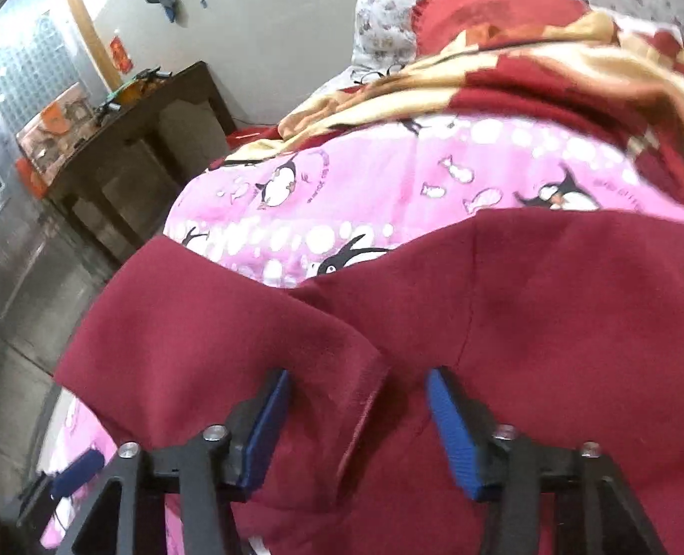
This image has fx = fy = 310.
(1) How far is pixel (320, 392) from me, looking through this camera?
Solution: 0.114 m
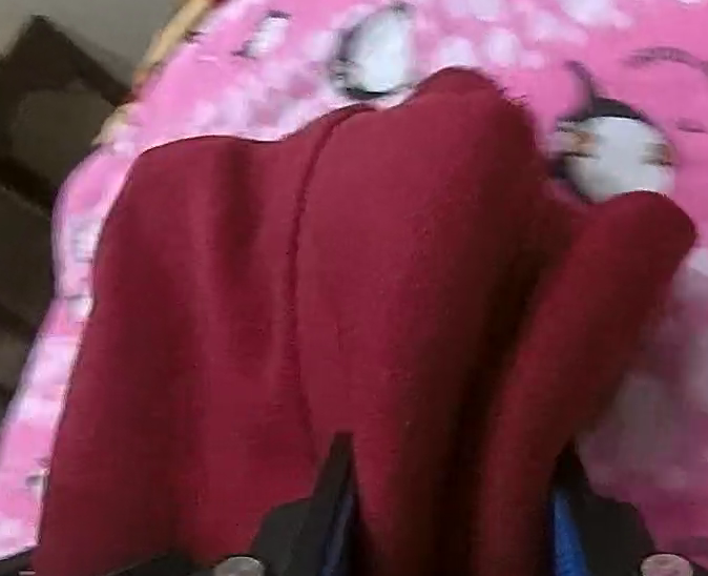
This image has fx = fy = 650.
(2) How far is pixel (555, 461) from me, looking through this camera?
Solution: 0.102 m
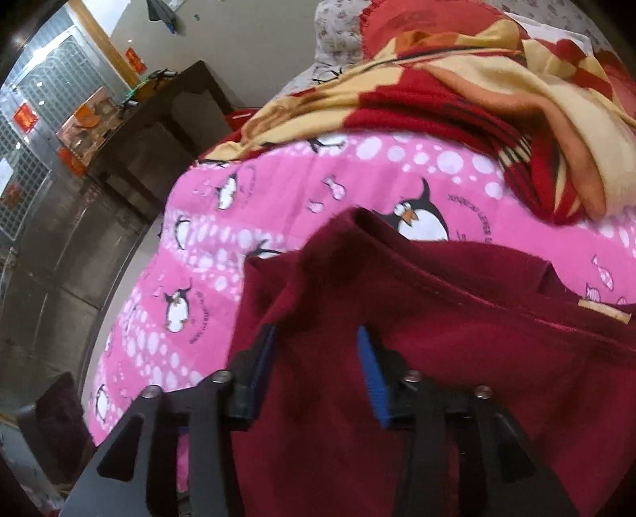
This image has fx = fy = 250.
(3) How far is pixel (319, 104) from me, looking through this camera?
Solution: 0.196 m
